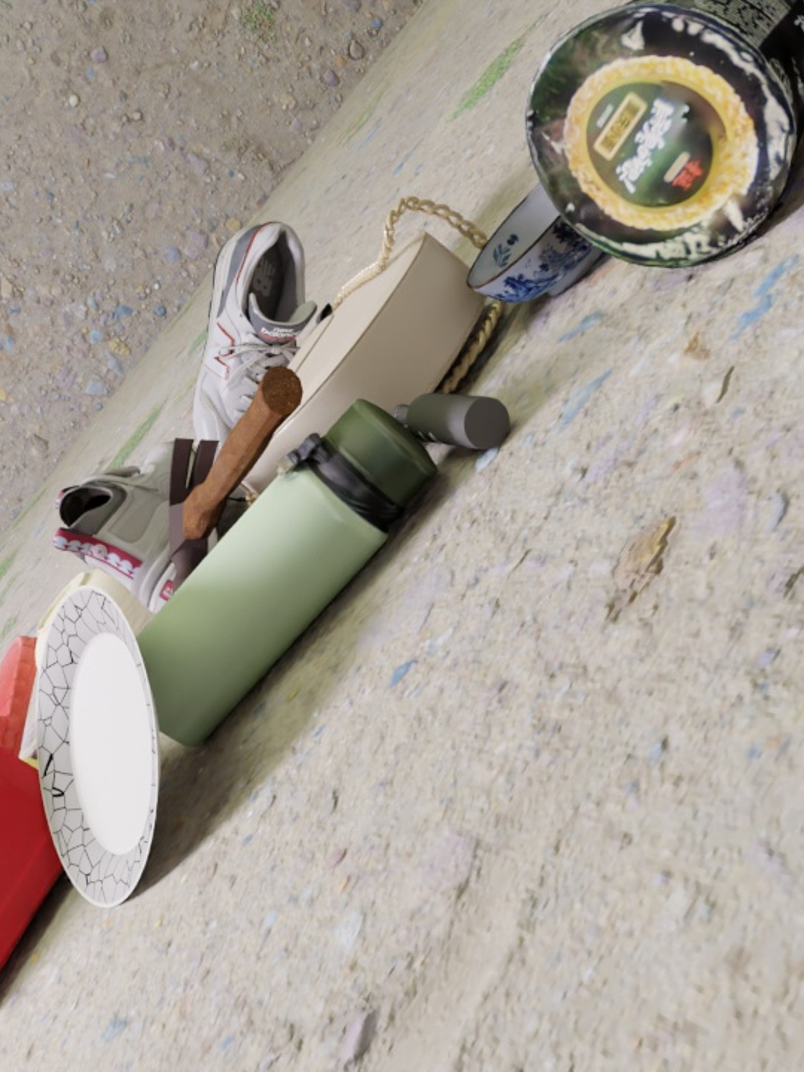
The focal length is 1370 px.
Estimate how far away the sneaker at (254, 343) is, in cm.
112.2
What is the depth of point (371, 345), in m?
0.925
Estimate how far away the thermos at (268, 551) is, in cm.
82.9
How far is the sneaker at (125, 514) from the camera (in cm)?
115.7
